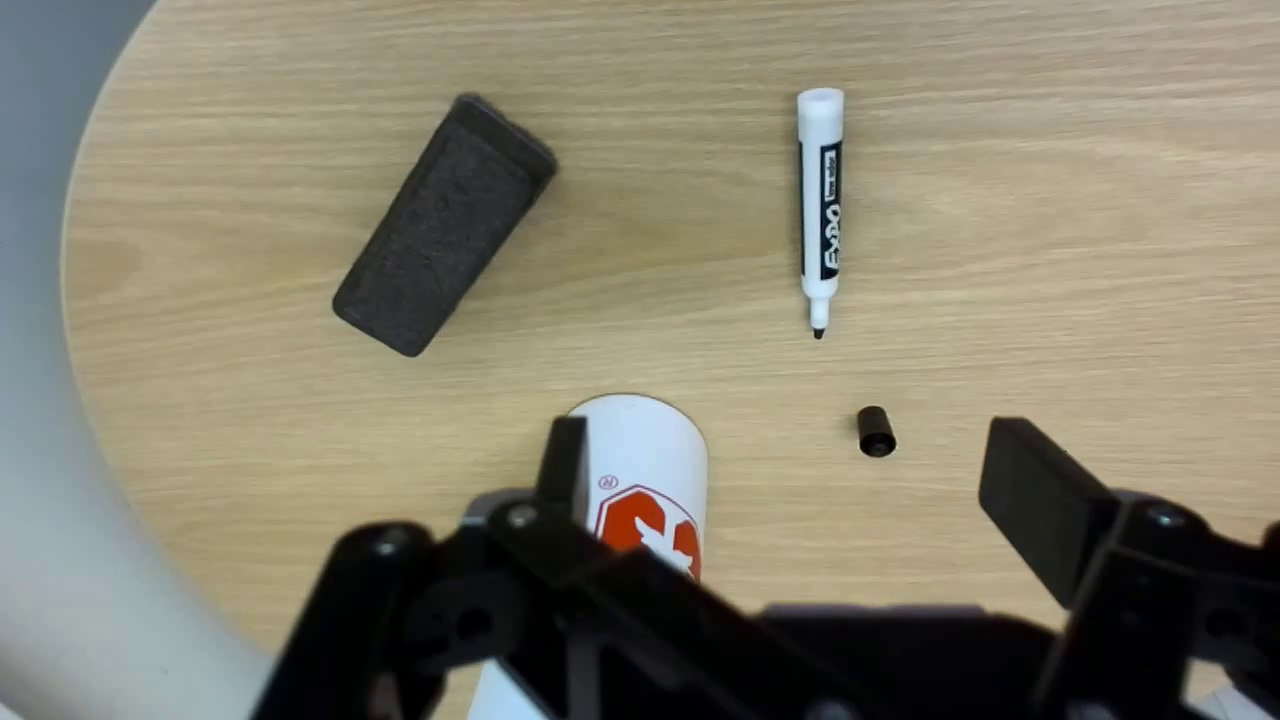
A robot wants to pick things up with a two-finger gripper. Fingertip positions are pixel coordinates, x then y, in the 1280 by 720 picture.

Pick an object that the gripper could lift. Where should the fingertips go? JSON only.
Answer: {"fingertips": [[776, 229], [862, 223]]}

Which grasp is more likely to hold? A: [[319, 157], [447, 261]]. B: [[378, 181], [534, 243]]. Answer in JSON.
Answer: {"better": "B", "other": "finger_hits_object"}

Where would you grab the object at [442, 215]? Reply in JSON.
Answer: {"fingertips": [[380, 182], [509, 271]]}

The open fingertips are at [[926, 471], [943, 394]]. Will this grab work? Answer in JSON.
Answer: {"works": false, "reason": "misses"}

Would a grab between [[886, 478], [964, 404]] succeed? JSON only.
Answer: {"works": false, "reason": "misses"}

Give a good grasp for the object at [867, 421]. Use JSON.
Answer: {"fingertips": [[836, 427], [909, 416]]}

